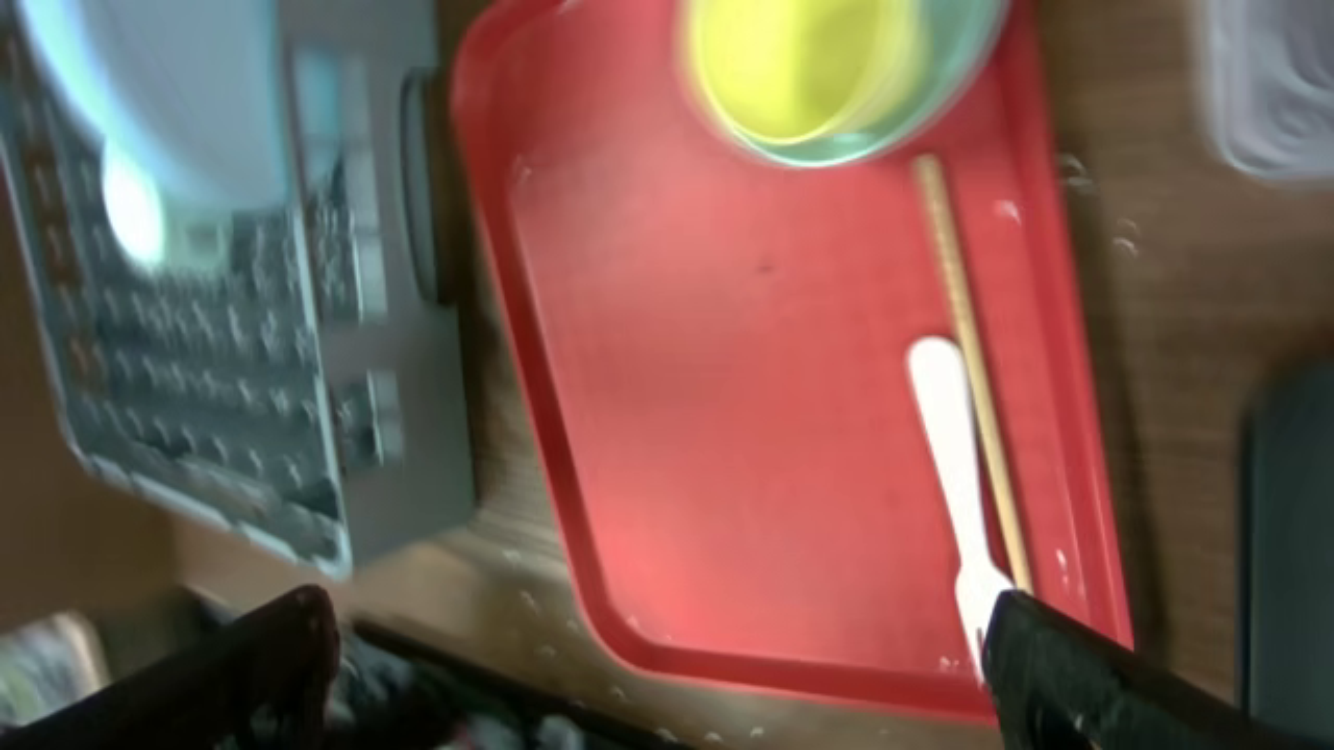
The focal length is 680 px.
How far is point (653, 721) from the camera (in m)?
0.445
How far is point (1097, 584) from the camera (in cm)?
28.4
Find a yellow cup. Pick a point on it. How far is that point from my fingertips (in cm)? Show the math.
Where the fingertips would meet: at (659, 621), depth ≈ 9.5 cm
Yellow cup: at (807, 65), depth ≈ 22.3 cm
Forward = object depth - fingertip depth = 22.3 - 9.5 = 12.8 cm
Right of the fingertips ≈ 4.9 cm
Down from the fingertips ≈ -13.7 cm
Straight-line distance = √(forward² + right² + down²) = √(12.8² + 4.9² + (-13.7)²) = 19.4 cm
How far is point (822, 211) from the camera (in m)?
0.320
